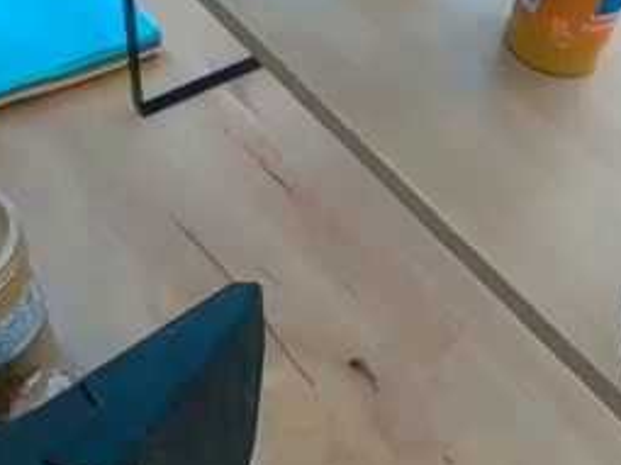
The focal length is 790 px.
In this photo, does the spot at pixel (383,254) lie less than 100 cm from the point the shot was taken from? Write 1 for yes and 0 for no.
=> 1
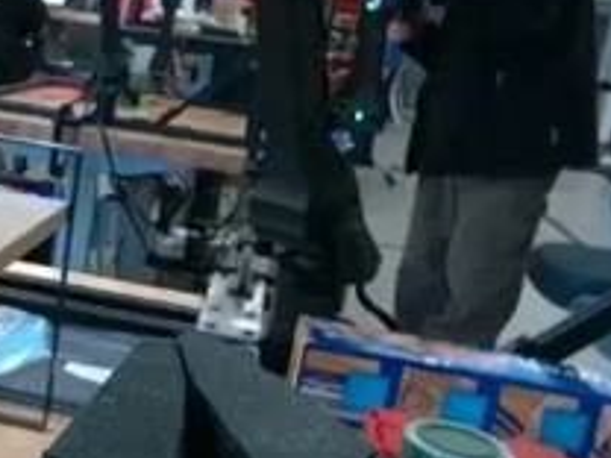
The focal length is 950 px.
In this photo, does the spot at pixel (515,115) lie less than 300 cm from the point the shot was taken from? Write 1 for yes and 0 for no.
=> 1
